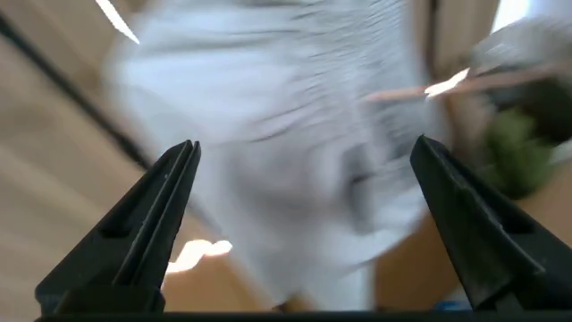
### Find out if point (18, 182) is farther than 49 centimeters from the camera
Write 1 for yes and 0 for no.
1

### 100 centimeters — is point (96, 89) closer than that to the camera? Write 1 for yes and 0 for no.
1

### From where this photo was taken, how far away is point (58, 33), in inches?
I'd say 26.1 inches.

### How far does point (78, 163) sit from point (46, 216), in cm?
It's about 22.9 centimeters.

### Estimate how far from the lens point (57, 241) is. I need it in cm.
Depth: 96.4 centimeters.

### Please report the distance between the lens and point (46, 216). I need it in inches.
Roughly 35.7 inches from the viewpoint.

